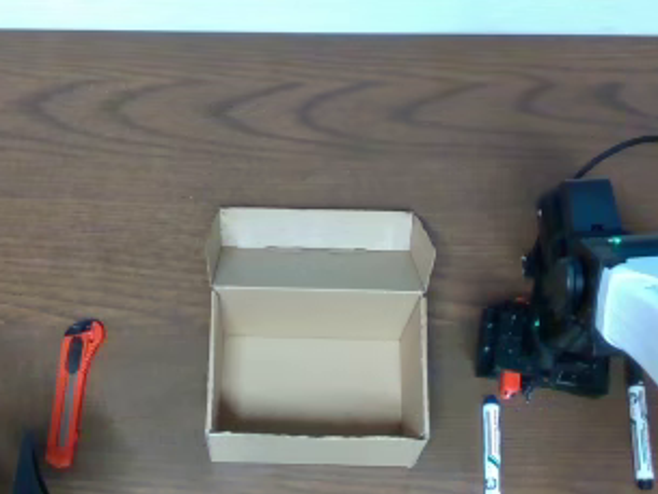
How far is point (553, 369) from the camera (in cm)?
84.3
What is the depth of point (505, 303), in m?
0.866
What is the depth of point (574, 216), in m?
0.757
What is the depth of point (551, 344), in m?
0.805
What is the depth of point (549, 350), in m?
0.815
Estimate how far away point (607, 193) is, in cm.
76.3
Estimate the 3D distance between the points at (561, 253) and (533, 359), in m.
0.107
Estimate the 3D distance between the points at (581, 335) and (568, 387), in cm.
10.8
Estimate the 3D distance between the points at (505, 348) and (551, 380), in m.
0.049
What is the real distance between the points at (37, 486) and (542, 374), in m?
0.435
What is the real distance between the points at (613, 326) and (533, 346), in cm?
17.2
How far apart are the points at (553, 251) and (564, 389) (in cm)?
14.3
